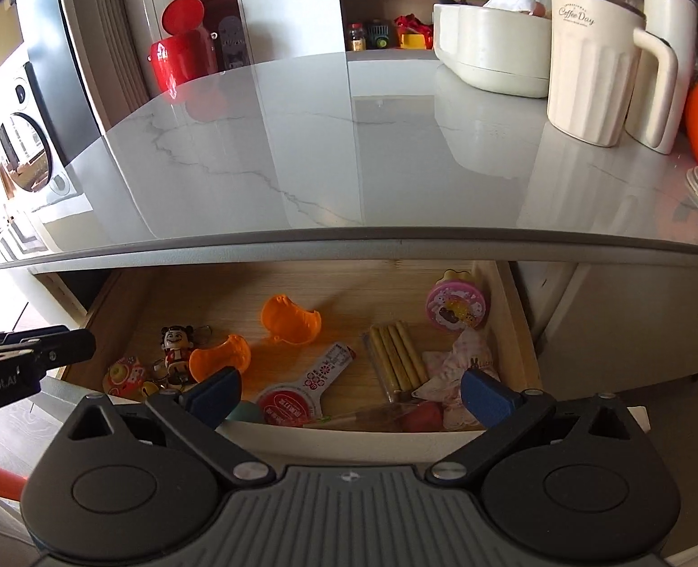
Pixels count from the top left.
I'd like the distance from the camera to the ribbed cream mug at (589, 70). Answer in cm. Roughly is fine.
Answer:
Around 17 cm.
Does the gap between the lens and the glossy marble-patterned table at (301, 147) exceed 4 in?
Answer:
yep
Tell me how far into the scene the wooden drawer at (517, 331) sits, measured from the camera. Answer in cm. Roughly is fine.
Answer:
About 23 cm from the camera.
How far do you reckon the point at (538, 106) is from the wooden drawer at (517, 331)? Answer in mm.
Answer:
~239 mm
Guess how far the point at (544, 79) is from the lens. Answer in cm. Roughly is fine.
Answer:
It's roughly 27 cm from the lens.
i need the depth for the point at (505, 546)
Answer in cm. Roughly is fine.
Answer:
The depth is 3 cm.
